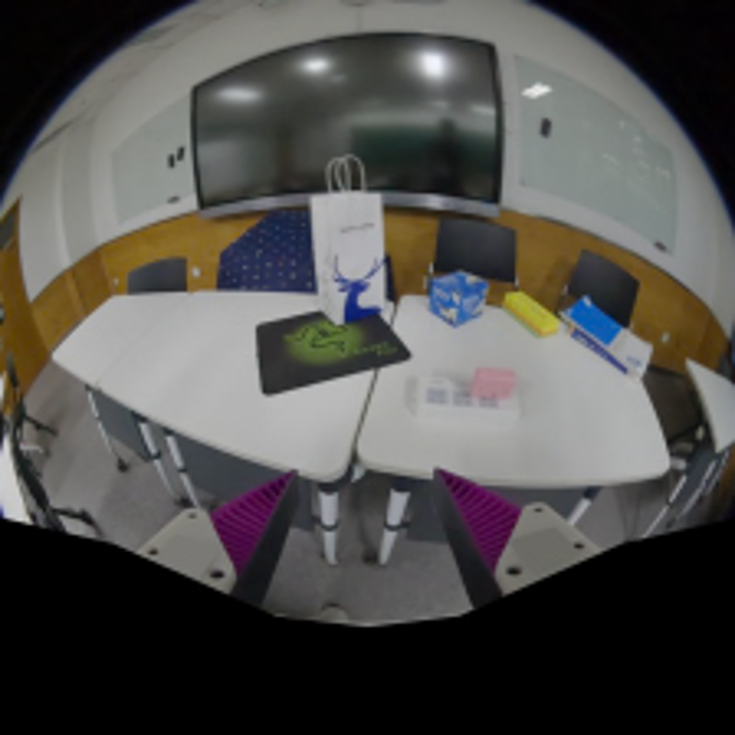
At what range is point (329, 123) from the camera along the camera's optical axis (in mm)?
1063

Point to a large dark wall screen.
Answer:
[319, 119]

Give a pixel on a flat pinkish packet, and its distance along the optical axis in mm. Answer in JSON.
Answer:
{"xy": [497, 382], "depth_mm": 406}

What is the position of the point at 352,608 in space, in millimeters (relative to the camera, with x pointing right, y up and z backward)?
(-55, -880, -753)

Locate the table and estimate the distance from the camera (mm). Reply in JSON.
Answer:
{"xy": [182, 356], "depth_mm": 583}

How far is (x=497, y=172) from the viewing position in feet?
3.604

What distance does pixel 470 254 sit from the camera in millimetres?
1292

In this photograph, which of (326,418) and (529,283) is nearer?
(326,418)

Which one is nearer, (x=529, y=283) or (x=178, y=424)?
(x=178, y=424)

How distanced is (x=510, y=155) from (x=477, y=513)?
171.6 cm

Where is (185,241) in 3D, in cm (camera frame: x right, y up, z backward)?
(-145.7, 100.0, -178.1)

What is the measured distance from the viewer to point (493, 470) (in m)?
0.371

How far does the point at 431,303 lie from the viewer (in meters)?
0.681

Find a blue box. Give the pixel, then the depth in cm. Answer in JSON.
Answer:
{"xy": [602, 326], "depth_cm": 62.3}

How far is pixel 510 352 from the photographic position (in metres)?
0.579

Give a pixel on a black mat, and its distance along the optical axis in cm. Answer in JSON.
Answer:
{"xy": [333, 346], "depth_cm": 59.2}

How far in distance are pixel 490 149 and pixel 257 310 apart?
4.420 ft

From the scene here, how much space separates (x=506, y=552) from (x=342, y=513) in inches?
44.94

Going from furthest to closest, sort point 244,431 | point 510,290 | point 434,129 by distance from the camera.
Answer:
1. point 510,290
2. point 434,129
3. point 244,431

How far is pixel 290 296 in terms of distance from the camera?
0.772m

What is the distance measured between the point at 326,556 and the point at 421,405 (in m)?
0.769

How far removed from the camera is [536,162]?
1.049 m
